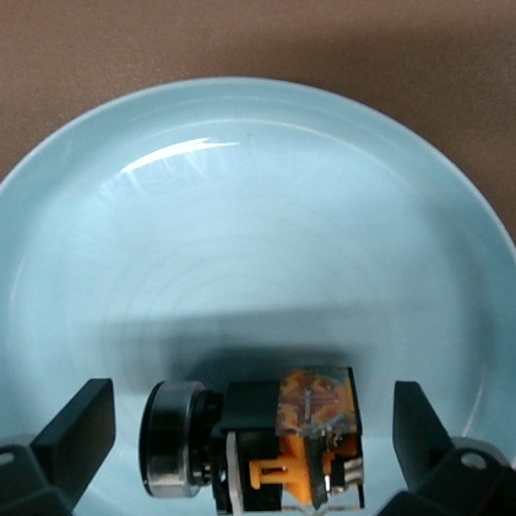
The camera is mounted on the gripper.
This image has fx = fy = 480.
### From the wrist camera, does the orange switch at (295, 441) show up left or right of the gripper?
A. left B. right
B. right

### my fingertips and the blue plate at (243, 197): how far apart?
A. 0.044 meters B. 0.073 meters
B. 0.073 meters

